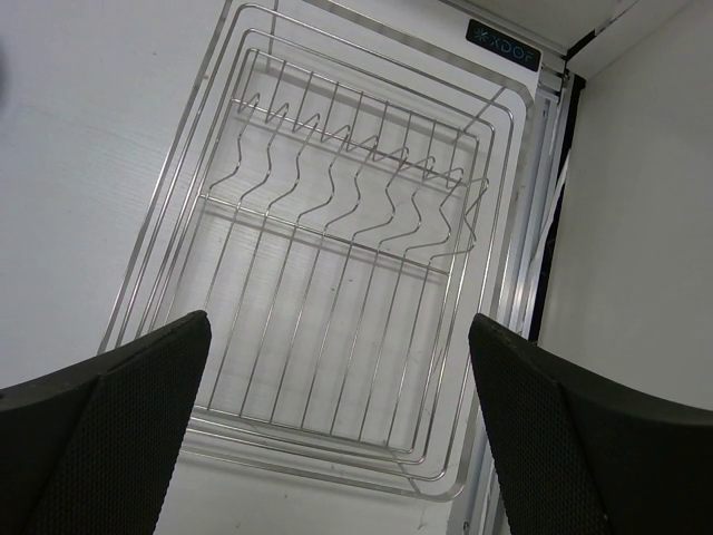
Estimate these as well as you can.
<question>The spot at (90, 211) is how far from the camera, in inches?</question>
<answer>16.6 in</answer>
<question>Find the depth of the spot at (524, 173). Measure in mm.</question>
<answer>579 mm</answer>
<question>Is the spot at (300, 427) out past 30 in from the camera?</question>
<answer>no</answer>
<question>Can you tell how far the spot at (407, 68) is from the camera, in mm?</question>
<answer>485 mm</answer>
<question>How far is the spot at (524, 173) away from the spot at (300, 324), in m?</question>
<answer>0.360 m</answer>
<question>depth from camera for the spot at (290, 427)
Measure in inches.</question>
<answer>17.3 in</answer>
